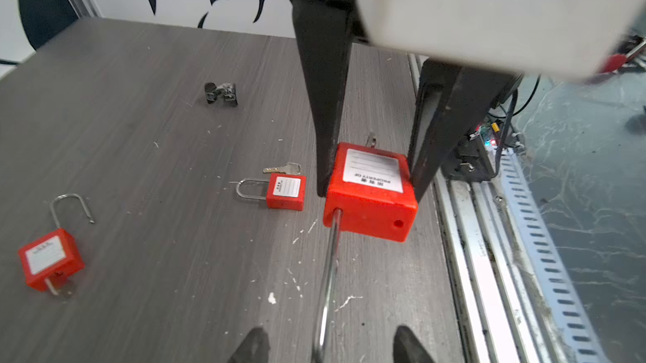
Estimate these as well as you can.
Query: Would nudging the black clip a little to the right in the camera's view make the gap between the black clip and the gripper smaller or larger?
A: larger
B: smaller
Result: B
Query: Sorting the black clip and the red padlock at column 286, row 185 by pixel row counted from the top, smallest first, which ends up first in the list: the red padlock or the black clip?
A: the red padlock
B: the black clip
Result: B
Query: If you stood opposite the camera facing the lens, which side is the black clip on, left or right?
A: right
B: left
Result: A
